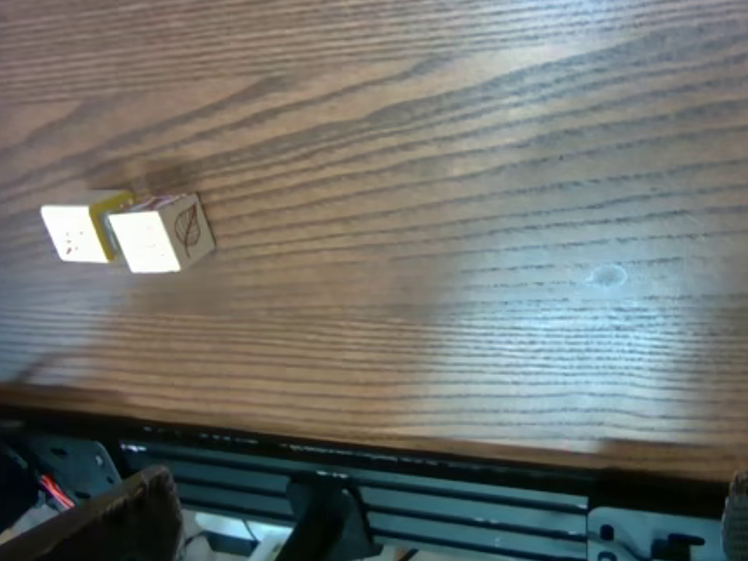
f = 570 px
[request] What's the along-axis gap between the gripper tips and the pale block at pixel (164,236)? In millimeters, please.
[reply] Approximately 177 mm
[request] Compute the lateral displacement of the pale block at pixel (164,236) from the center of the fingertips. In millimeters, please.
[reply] Left by 133 mm
